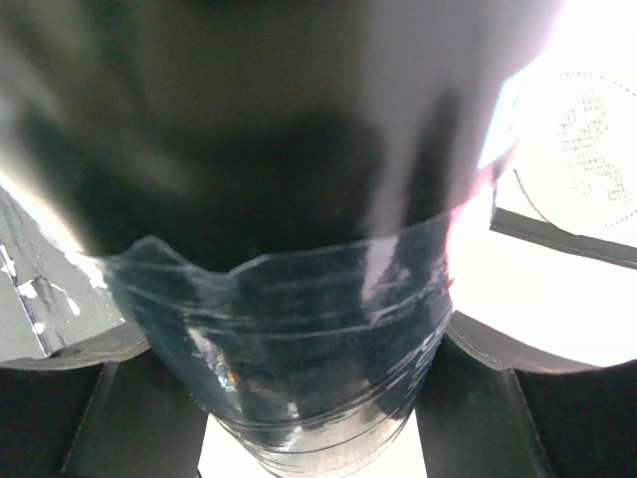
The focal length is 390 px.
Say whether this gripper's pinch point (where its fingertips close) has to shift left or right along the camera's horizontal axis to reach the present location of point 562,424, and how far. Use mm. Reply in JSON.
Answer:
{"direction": "right", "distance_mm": 36}

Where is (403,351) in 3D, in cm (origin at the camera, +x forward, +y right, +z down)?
(7.3, 1.6, 2.1)

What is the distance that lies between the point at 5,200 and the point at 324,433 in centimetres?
32.7

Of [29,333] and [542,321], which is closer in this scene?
[29,333]

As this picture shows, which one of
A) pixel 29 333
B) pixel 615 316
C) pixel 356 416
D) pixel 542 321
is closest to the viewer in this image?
pixel 356 416

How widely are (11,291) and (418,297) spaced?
338 mm

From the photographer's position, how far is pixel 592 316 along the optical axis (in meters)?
0.421

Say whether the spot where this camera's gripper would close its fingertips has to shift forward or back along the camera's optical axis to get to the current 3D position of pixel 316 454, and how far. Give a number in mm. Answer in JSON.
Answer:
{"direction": "back", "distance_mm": 53}

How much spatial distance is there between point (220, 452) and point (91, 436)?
0.996 ft

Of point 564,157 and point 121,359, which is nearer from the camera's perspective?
point 121,359

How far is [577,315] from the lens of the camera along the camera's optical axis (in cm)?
41.5

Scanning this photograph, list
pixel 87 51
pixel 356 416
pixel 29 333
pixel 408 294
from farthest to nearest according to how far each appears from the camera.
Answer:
1. pixel 29 333
2. pixel 356 416
3. pixel 408 294
4. pixel 87 51

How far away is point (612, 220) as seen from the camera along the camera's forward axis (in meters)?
0.457

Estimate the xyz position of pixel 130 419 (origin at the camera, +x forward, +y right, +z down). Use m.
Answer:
(0.070, -0.034, 0.033)

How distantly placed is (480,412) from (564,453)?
1.9cm

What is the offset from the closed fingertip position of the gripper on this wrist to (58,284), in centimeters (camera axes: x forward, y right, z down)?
(15.1, -20.1, 1.8)

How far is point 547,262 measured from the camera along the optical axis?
412mm

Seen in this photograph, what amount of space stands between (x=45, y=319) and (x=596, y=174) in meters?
0.577

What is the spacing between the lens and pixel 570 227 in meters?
0.437

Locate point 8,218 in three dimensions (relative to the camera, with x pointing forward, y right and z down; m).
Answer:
(0.294, -0.238, -0.015)

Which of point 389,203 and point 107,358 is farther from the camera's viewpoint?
point 107,358

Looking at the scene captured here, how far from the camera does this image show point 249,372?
64mm

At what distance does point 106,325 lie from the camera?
1.008 ft

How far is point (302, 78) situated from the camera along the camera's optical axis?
0.036 m

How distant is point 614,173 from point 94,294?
57.0 centimetres

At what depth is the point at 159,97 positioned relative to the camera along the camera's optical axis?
3.6 cm

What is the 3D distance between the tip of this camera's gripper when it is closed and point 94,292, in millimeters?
238
